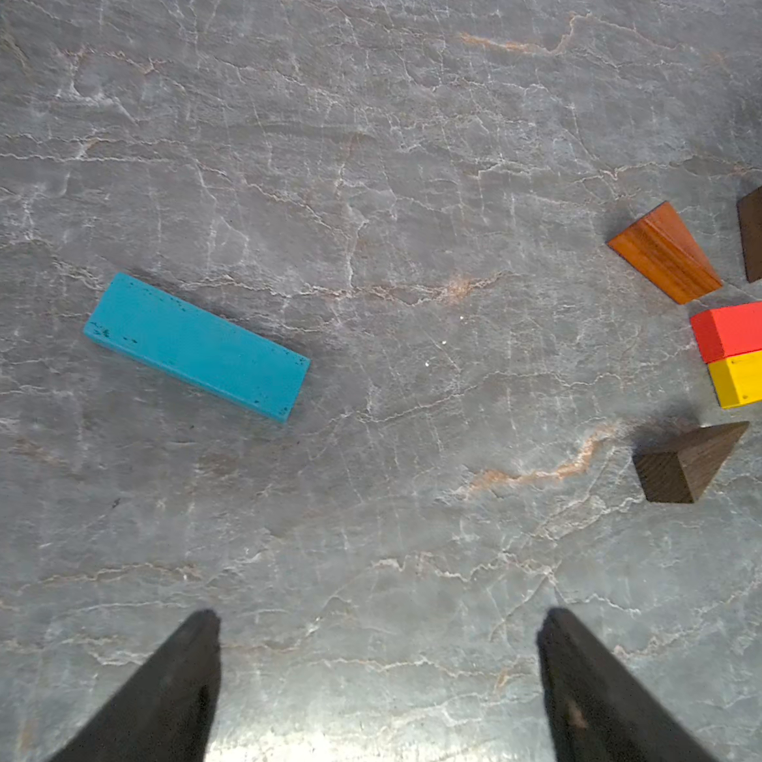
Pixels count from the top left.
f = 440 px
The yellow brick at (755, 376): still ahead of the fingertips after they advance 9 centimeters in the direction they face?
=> yes
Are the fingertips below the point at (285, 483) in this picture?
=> Yes.
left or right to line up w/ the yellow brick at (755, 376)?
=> That's right.
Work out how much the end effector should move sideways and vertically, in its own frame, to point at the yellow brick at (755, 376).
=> Go 24.1 centimeters right and 3.2 centimeters down.
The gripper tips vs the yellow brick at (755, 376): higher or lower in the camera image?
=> The gripper tips are lower in the camera image.
